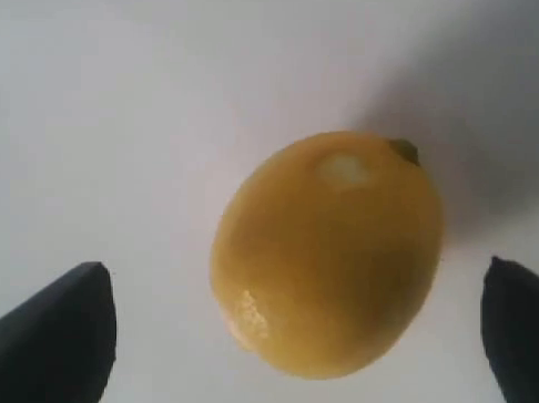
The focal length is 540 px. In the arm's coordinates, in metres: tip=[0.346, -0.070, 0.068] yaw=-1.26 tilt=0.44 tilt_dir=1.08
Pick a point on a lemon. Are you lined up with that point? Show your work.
Lemon: pixel (327, 246)
Spot straight below the gripper: (301, 298)
Gap right in the image ≈ 0.006 m
Gap up in the image ≈ 0.012 m
Image right, in the arm's axes = (cos(yaw), sin(yaw)) = (cos(-1.26), sin(-1.26)) = (0.306, -0.952)
Image up, in the arm's axes = (-sin(yaw), cos(yaw)) = (0.952, 0.306)
Move = gap right × image right + gap up × image up = 0.006 × (0.306, -0.952) + 0.012 × (0.952, 0.306) = (0.013, -0.002) m
Target = tip + move = (0.346, -0.070) + (0.013, -0.002) = (0.359, -0.072) m
Length of the move = √(0.013² + (-0.002)²) = 0.013 m
Lined up (within 0.02 m)? 0.013 < 0.02, so yes
